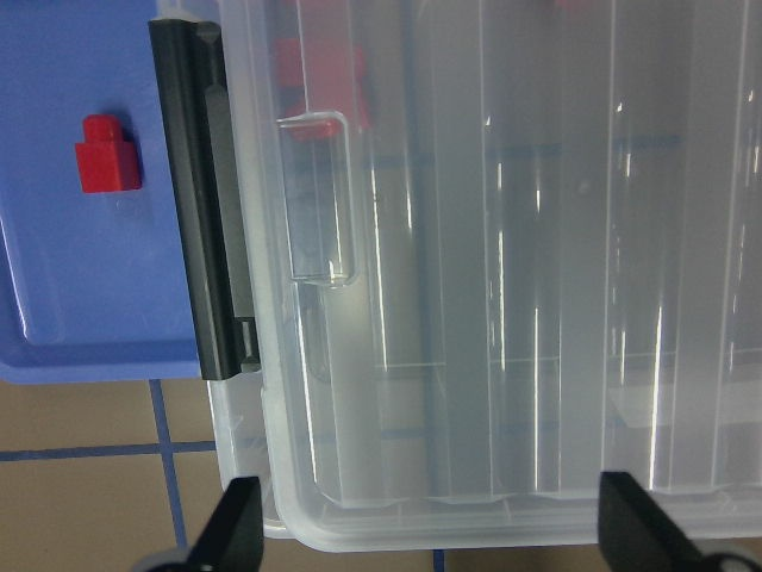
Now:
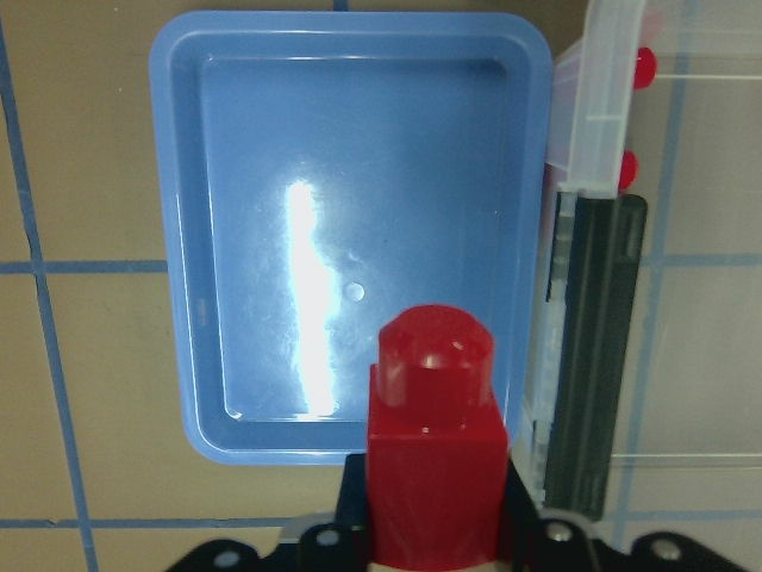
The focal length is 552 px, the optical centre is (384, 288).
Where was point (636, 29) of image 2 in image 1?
out of view
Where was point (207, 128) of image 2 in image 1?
out of view
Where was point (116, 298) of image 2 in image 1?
out of view
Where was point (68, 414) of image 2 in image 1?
out of view
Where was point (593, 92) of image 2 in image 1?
out of view
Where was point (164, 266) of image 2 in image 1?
out of view
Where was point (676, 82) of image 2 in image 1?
out of view
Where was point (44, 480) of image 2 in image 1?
out of view
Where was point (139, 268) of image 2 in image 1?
out of view
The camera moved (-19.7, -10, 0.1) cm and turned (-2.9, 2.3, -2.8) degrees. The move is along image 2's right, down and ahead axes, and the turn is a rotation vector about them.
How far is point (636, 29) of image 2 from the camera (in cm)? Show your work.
In image 1: out of view, so can't triangulate
Depth ≈ 22.5 cm
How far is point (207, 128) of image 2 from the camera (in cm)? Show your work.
In image 1: out of view, so can't triangulate
Depth ≈ 39.5 cm
